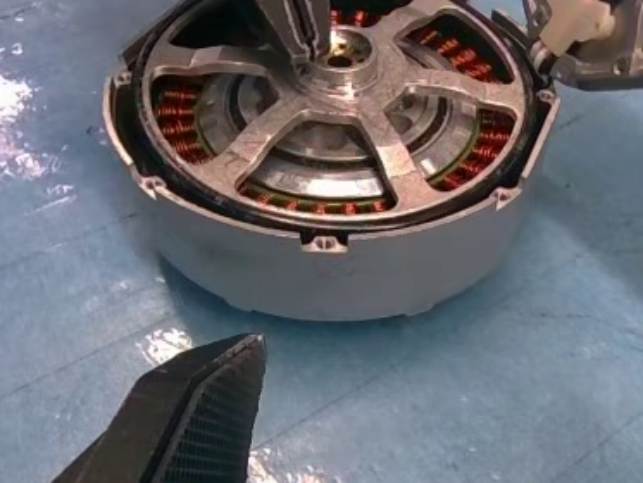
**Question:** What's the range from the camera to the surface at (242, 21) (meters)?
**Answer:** 0.168 m.

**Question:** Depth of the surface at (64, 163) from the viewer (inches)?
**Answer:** 7.3 in.

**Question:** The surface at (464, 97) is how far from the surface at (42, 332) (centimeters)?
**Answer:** 10.5 cm.

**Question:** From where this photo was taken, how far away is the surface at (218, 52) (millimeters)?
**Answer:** 154 mm.

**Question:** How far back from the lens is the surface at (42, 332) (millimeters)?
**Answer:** 151 mm.

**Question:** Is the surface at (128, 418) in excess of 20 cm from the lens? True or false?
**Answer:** False.

